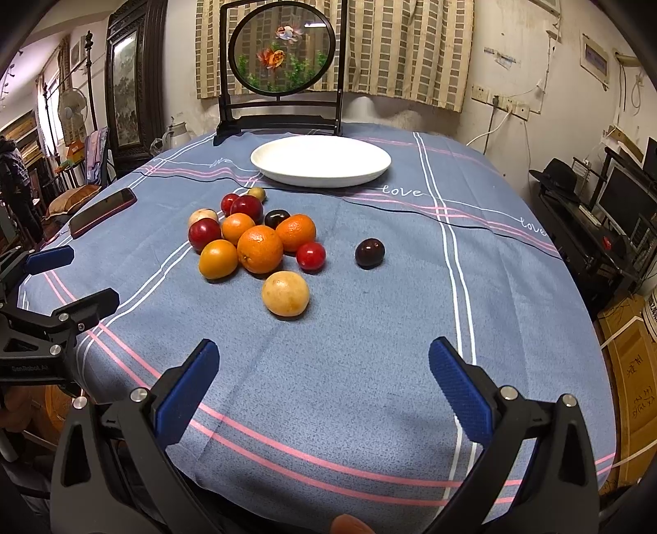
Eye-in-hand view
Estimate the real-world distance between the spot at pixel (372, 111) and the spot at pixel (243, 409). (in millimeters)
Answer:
1341 mm
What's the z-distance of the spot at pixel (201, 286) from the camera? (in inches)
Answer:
9.1 in
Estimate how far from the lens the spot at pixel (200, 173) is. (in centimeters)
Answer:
44.4 cm
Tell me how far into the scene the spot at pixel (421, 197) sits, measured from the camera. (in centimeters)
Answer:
36.9 cm
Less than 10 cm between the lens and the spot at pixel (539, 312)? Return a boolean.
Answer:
False
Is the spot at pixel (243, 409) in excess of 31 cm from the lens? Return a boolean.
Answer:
False
